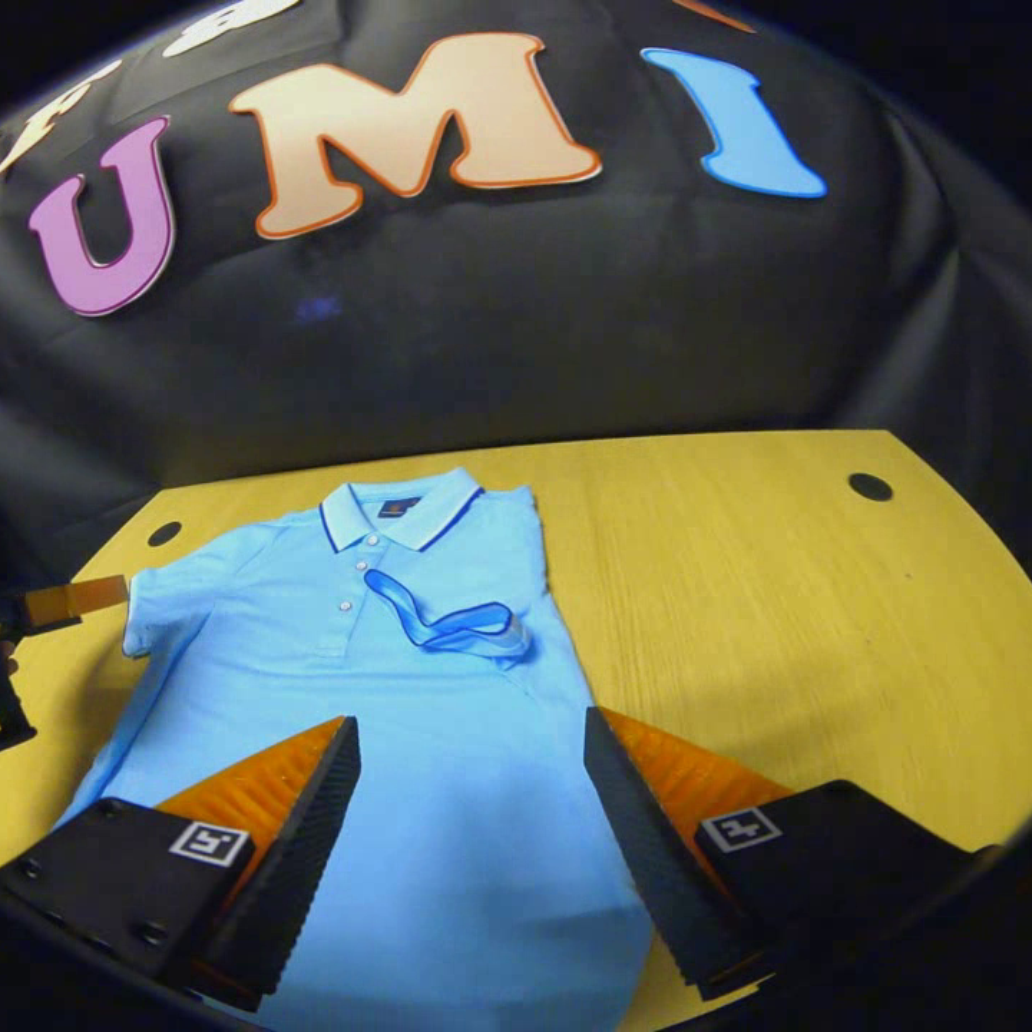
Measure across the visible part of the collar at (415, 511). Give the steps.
Real size ≈ 14.9 cm
Edges: (324, 525), (468, 504)
Size in pixels = √((468 - 324)² + (525 - 504)²) = 146 px
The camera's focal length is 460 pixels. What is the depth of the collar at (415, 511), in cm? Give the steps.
Distance from the camera = focal length · real size / size in pixels = 460 · 14.9 / 146 = 46.9 cm
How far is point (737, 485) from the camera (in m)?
0.389
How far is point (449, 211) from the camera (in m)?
0.345
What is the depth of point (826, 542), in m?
0.302
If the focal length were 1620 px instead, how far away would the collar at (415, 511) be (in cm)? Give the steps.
Distance from the camera = focal length · real size / size in pixels = 1620 · 14.9 / 146 = 165.3 cm
